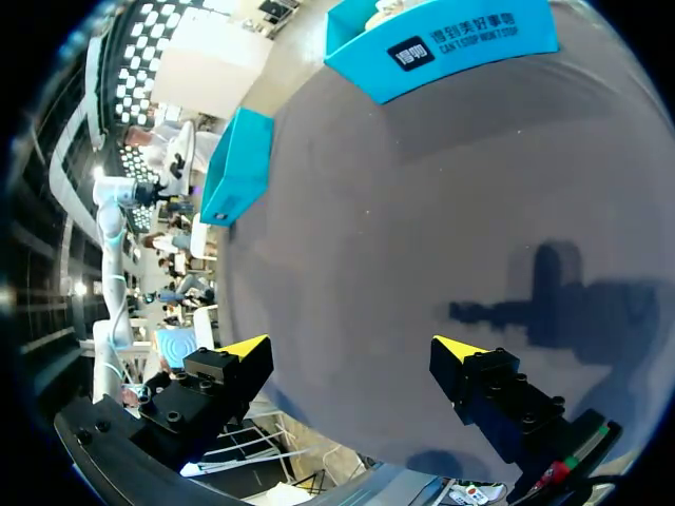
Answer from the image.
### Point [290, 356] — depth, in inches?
About 18.6 inches.

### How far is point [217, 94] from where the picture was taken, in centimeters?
About 372.4 centimeters.

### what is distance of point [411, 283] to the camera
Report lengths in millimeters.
About 286 millimeters.

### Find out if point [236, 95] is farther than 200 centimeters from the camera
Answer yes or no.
Yes.

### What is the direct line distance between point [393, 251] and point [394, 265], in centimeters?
About 1.9 centimeters.

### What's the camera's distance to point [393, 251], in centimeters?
About 30.7 centimeters.

